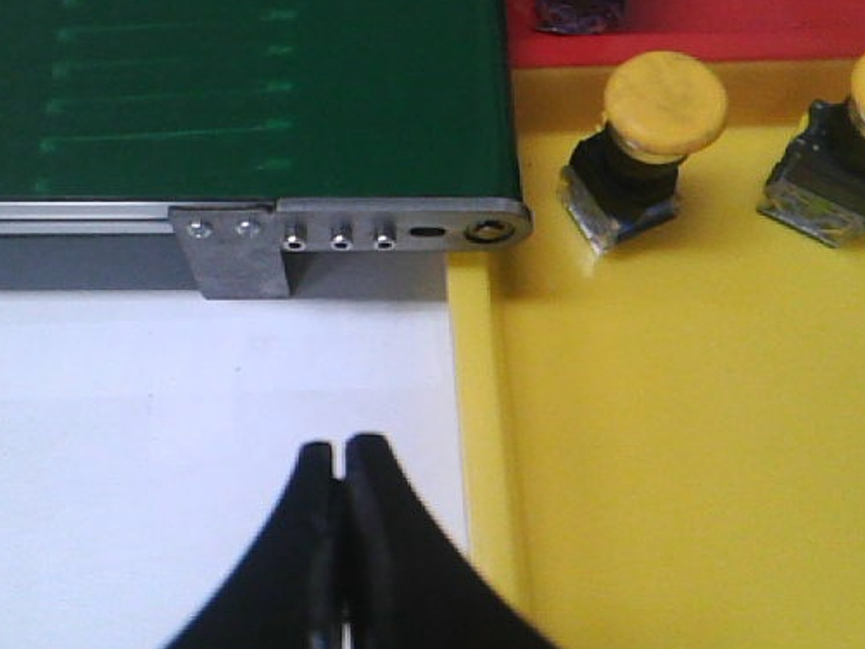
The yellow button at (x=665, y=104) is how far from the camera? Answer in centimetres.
26.4 cm
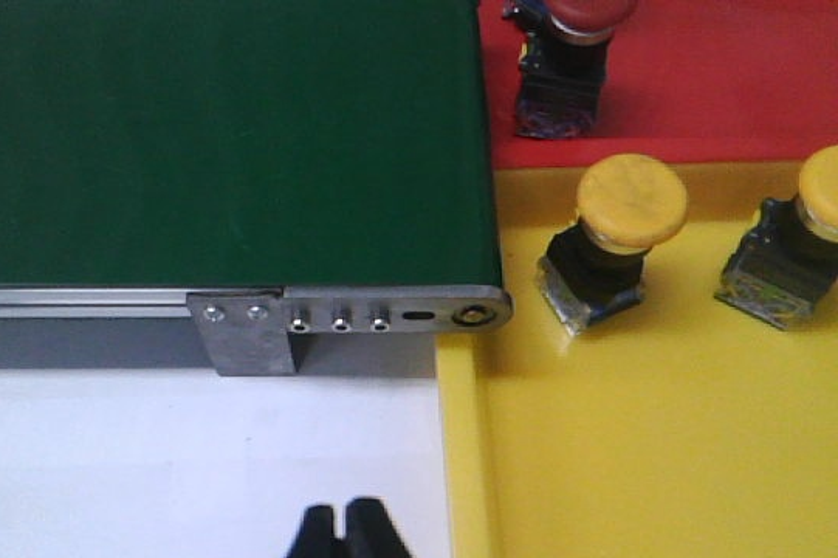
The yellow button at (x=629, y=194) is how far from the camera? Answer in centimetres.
27.1 cm
